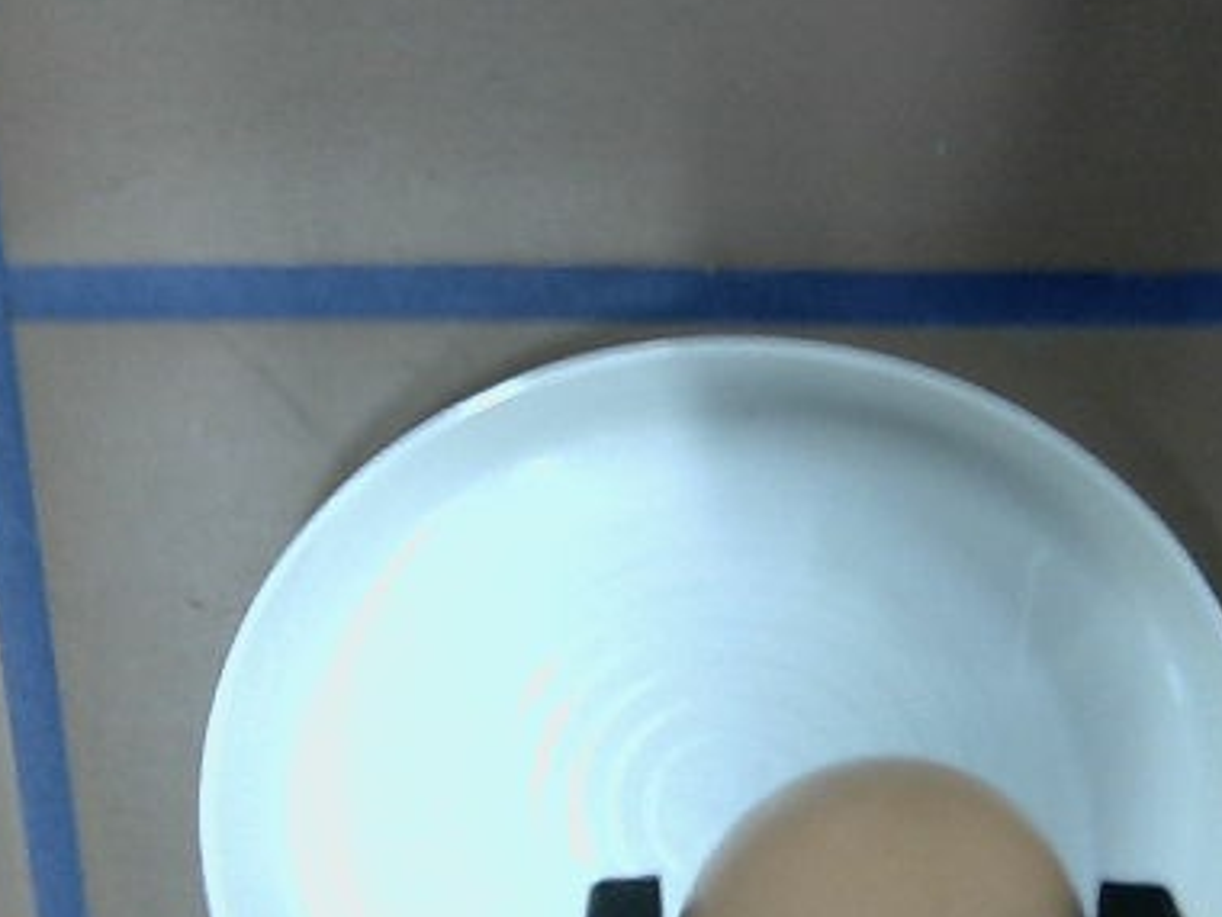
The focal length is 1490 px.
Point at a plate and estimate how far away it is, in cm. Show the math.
Pixel: (670, 577)
Endpoints: (200, 807), (1219, 609)
Span in the image = sqrt((1219 - 200)**2 + (807 - 609)**2) = 1038 px
Physical span ~ 15.4 cm
Depth = focal length * physical span / span in the image = 1490 * 15.4 / 1038 = 22.1 cm
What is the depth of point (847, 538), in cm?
21.7
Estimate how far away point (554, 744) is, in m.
0.227
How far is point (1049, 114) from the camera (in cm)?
20.6
